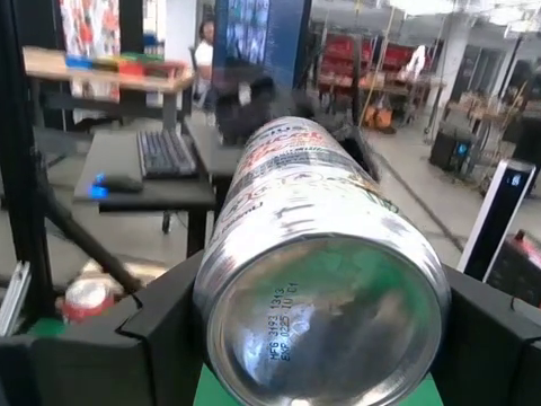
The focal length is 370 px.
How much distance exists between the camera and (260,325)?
0.255ft

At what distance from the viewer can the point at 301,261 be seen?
0.071 meters

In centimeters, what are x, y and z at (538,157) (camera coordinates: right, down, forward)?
(298.4, -50.8, 397.5)

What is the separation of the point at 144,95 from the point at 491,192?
241.1cm

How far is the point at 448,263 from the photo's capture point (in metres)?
2.602

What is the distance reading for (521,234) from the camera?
2.267 meters

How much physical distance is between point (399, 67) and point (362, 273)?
5547 millimetres

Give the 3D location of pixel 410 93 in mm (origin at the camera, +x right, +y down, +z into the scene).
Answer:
(1938, -1516, 4986)

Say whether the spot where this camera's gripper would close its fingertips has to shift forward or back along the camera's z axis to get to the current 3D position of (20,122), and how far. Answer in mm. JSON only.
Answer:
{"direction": "forward", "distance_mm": 370}

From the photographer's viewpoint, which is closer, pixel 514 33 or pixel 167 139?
pixel 167 139

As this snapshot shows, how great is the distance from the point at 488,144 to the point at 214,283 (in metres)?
5.043

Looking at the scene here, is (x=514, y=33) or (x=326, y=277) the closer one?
(x=326, y=277)

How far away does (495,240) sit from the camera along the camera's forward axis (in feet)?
6.568

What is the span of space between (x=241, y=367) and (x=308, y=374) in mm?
15

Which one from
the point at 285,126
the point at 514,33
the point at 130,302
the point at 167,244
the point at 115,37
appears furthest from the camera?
the point at 514,33

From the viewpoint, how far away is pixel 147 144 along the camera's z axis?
4.035ft

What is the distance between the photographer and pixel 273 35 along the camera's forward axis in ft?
3.065

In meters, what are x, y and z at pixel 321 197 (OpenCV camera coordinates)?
(0.011, -0.001, 0.078)

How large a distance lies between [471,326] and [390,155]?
17.060 ft

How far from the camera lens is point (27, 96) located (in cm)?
47.7

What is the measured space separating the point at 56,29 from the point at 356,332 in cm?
335.5

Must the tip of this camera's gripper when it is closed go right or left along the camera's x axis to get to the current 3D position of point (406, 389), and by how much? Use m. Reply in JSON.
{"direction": "right", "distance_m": 0.018}

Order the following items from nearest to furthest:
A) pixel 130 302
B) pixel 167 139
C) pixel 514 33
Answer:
pixel 130 302 < pixel 167 139 < pixel 514 33

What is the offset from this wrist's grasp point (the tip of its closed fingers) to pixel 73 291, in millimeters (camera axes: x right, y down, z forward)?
(-283, 103, 393)

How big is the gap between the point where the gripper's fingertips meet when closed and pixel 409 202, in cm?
371.3

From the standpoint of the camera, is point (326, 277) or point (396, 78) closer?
point (326, 277)

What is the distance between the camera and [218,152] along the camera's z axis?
1.096 m
